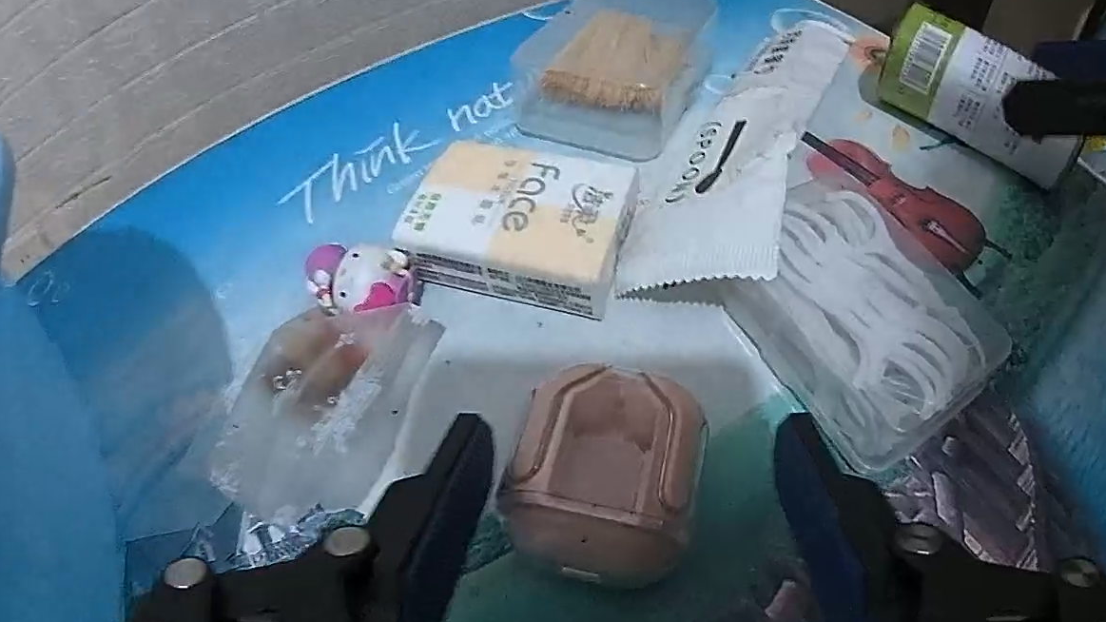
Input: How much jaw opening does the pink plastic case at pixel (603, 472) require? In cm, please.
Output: 3.6 centimetres.
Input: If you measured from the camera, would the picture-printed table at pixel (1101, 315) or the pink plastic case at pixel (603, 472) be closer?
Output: The pink plastic case.
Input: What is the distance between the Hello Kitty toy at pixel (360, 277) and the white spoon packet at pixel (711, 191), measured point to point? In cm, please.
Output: 10.2 centimetres.
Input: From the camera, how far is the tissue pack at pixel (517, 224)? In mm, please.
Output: 159 millimetres.
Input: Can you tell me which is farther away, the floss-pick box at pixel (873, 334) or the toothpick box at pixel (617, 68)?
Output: The toothpick box.
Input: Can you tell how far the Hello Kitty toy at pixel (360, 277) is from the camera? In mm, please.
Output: 151 millimetres.
